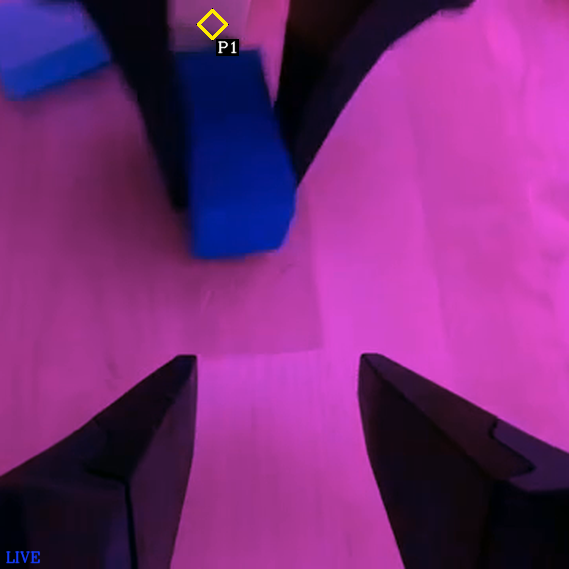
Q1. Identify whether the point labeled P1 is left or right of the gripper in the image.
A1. left

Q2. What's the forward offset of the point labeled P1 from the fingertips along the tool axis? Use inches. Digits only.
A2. 4.4

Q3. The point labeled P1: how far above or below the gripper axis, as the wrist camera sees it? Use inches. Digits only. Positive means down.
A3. -3.1

